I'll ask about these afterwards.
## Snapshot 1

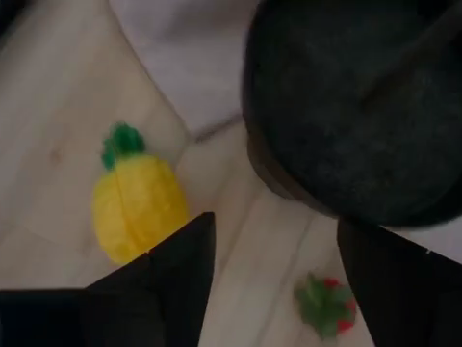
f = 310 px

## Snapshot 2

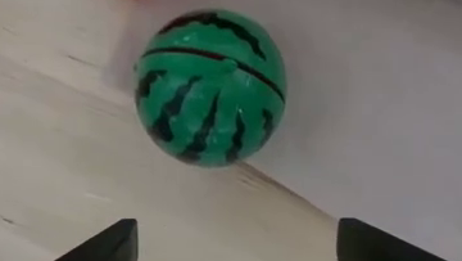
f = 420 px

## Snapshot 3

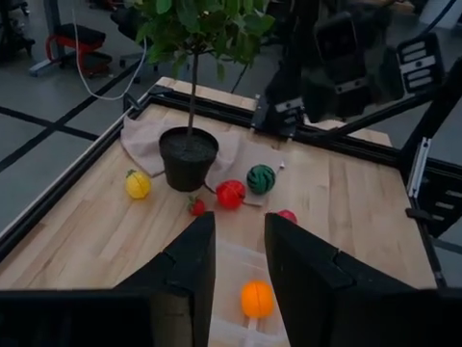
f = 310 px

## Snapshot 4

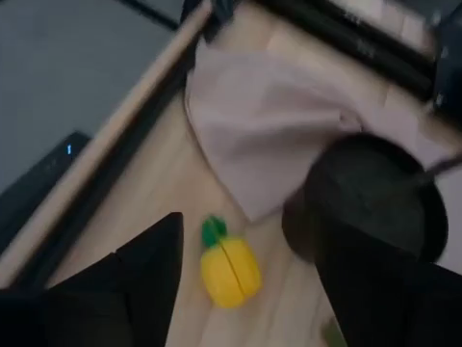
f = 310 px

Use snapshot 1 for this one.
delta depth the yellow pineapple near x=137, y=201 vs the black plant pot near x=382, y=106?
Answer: 0.9 inches
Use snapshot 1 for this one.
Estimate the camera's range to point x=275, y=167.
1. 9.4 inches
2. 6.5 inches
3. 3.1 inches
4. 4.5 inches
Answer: 4. 4.5 inches
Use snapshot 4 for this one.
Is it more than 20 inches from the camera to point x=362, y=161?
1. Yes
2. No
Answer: 2. No
